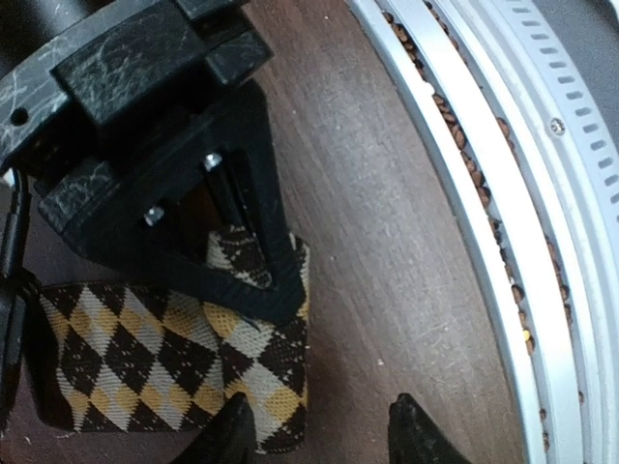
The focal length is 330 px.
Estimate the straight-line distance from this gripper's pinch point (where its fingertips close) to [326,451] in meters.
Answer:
0.058

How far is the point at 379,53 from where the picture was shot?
147 mm

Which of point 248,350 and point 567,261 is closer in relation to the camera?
point 248,350

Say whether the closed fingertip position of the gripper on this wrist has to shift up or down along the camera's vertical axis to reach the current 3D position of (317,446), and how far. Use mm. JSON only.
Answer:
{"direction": "down", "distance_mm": 41}

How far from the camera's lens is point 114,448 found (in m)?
0.128

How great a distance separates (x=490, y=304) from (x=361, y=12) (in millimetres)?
167

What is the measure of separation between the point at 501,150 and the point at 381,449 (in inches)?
6.17

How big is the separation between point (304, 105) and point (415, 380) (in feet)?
0.446

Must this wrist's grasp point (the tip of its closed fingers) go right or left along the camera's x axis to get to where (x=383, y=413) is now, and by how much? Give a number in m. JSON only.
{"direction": "right", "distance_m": 0.029}

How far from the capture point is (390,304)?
0.136 metres

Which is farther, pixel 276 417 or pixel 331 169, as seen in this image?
pixel 331 169

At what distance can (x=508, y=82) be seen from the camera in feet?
0.470

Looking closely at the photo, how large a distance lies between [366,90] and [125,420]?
20.1 cm

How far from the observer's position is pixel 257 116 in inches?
3.49

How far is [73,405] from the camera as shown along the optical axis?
12.4 centimetres

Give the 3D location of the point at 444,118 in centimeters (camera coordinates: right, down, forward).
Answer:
(6.2, -6.1, 14.5)

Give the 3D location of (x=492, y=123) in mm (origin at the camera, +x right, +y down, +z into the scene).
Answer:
(89, -60, 142)

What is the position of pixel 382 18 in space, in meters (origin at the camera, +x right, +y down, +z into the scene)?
(0.035, -0.122, 0.148)

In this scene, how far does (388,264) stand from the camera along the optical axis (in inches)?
5.41

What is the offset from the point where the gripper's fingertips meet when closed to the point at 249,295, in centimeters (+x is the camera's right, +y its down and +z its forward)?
(-2.4, -3.5, 1.2)

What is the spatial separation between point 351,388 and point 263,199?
90mm

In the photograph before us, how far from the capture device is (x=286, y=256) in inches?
4.36

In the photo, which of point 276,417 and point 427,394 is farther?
point 427,394

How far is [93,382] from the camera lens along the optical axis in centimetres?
12.5

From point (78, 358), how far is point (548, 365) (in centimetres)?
24.1
